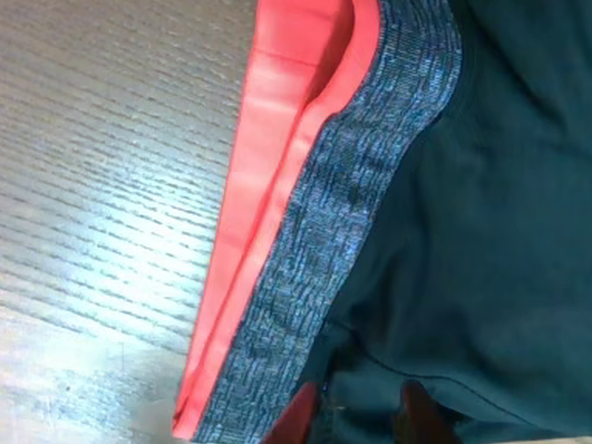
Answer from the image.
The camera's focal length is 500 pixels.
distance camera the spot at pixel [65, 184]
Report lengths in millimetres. Depth: 209 mm.
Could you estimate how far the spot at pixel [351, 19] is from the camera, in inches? Maybe 7.0 in.
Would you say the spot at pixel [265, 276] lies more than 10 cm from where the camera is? Yes.
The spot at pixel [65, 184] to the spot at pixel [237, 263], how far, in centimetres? I get 7.3 cm.
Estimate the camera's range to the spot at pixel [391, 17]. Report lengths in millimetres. Around 163 mm.
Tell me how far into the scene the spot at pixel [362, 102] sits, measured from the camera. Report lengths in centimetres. Approximately 17.6 cm.
